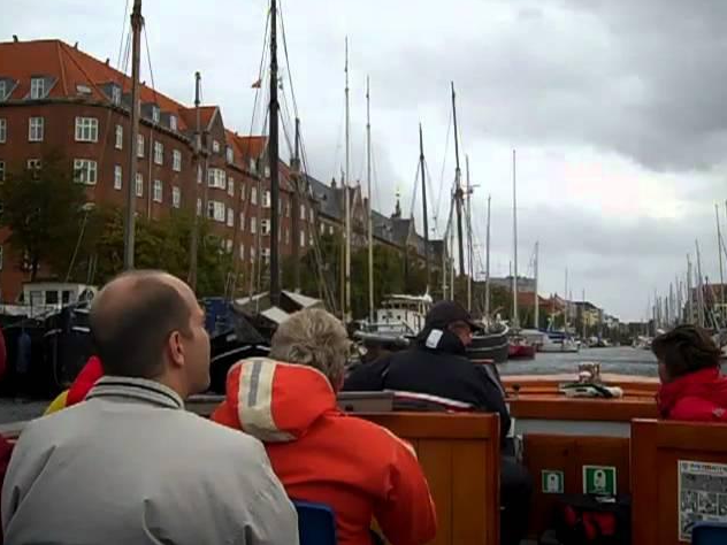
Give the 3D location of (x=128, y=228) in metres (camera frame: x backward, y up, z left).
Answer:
(-20.84, 1.02, 5.40)

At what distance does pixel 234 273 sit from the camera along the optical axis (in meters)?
30.9

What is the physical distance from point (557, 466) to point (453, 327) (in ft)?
3.47

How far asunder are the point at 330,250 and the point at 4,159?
24620 millimetres

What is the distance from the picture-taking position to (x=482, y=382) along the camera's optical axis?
4.20 metres

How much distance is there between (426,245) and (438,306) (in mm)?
45497

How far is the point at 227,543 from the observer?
1.63 meters

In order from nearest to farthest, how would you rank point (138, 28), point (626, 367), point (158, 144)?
point (138, 28)
point (626, 367)
point (158, 144)

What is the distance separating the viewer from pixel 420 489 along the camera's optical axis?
2635mm

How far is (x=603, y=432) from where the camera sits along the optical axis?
16.1ft

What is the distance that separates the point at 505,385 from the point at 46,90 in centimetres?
6282

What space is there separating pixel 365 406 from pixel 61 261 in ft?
125

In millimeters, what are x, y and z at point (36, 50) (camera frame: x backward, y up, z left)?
(-65970, 16163, 23766)

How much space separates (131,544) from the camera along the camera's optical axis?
160 centimetres

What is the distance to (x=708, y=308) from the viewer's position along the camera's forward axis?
71.2 meters

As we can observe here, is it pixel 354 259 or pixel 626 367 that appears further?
pixel 354 259

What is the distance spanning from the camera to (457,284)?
5616 cm

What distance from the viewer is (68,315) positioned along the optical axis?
22.3m

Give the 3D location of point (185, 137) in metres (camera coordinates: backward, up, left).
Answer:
(-71.54, 10.64, 13.99)

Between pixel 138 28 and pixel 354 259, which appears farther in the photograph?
pixel 354 259

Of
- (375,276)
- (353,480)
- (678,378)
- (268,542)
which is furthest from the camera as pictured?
(375,276)

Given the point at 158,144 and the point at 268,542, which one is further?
the point at 158,144

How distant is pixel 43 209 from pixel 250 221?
39439 millimetres
